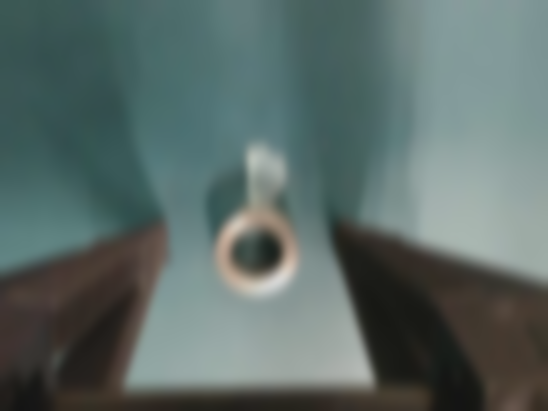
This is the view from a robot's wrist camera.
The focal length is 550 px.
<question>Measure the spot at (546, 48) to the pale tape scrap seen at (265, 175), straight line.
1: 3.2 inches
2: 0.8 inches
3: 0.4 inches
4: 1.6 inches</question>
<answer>1</answer>
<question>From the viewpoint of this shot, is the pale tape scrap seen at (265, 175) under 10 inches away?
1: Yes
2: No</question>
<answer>1</answer>
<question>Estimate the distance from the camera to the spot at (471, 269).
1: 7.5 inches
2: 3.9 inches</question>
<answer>2</answer>
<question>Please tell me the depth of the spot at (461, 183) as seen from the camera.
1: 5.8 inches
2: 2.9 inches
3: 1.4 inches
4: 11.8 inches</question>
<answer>1</answer>
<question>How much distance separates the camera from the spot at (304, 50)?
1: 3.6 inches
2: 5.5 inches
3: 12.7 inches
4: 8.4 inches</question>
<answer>2</answer>
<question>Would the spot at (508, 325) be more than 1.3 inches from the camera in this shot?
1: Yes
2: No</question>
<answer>1</answer>
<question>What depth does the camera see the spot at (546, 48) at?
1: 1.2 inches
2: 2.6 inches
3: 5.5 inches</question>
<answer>3</answer>
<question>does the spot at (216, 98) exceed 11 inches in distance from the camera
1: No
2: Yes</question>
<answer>1</answer>
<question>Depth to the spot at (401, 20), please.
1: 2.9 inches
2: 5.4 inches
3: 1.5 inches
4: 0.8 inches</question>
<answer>2</answer>
